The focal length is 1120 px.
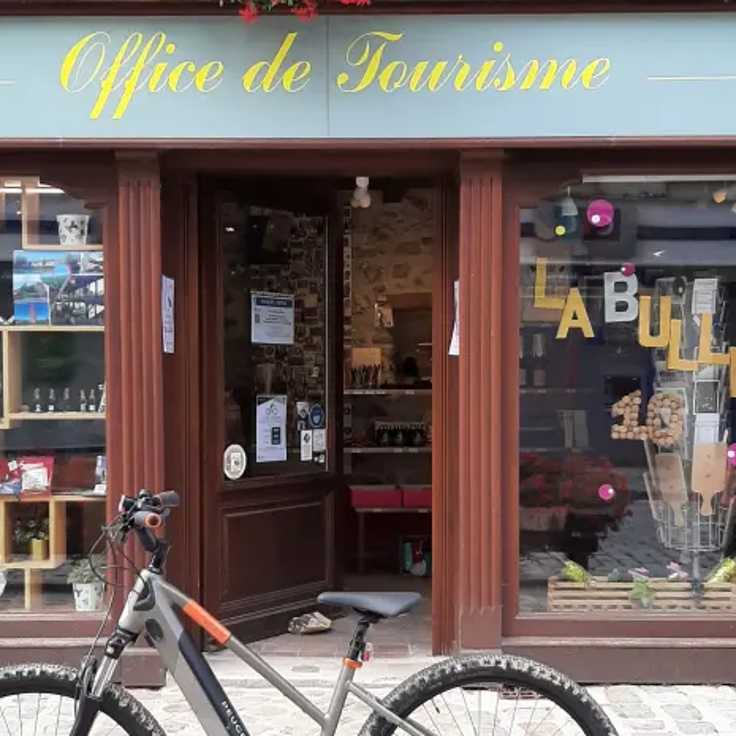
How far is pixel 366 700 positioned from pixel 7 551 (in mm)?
3477

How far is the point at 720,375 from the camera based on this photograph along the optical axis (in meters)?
6.39

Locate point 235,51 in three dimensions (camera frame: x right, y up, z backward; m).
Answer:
(-0.68, 1.62, -5.79)

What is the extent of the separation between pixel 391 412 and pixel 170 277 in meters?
3.71

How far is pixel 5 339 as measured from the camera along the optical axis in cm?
622

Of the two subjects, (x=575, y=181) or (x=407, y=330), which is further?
(x=407, y=330)

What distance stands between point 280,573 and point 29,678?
151 inches

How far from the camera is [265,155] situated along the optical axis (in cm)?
605

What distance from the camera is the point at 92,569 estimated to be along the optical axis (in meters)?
6.14

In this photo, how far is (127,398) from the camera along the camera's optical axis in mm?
5947

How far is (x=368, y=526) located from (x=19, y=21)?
16.1ft

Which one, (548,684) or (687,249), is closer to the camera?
(548,684)

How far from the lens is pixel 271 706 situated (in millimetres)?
5520

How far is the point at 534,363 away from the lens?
20.3 ft

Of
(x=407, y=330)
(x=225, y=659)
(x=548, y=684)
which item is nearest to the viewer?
(x=548, y=684)

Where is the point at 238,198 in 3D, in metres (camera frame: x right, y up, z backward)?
(-0.79, 1.02, -6.82)

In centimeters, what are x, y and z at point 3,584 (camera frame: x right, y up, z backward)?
(-204, -121, -618)

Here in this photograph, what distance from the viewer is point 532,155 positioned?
602 cm

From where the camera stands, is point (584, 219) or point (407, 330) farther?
point (407, 330)

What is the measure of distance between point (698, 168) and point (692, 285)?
653 millimetres

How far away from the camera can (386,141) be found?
5865 mm

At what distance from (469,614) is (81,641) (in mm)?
2074

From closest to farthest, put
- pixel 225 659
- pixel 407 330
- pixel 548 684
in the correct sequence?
pixel 548 684 → pixel 225 659 → pixel 407 330
